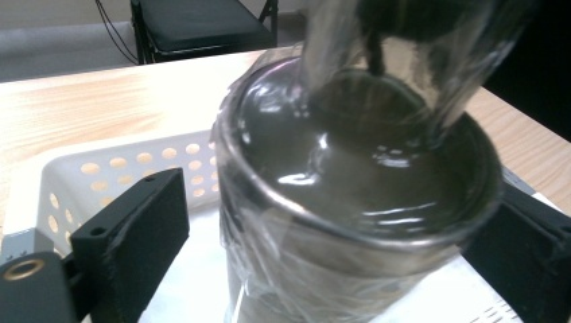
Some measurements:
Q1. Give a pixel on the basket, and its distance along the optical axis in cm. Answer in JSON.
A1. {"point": [80, 175], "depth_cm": 16}

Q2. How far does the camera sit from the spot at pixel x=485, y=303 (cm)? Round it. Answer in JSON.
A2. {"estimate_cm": 21}

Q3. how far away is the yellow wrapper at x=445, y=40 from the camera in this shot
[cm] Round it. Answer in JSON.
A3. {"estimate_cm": null}

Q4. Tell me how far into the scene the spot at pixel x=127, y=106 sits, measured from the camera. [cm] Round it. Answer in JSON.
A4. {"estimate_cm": 29}

